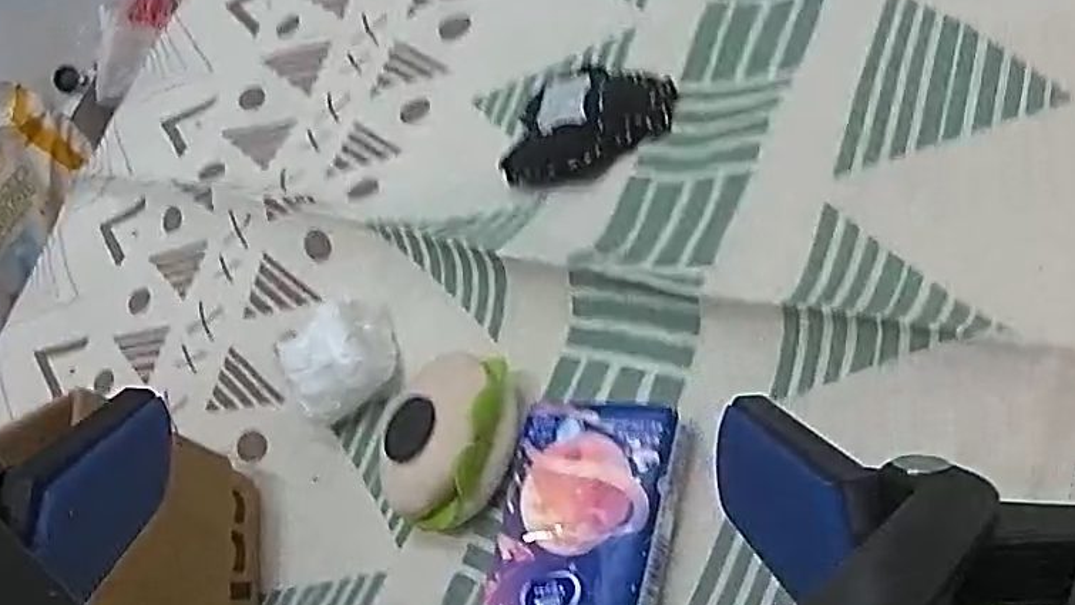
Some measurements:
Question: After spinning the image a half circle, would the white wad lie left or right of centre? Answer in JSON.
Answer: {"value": "right"}

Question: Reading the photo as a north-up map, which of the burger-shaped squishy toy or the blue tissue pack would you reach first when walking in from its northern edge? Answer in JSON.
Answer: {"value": "the burger-shaped squishy toy"}

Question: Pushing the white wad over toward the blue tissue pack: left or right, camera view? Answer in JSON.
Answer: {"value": "right"}

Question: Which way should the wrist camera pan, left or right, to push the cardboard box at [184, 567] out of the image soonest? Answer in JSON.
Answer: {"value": "right"}

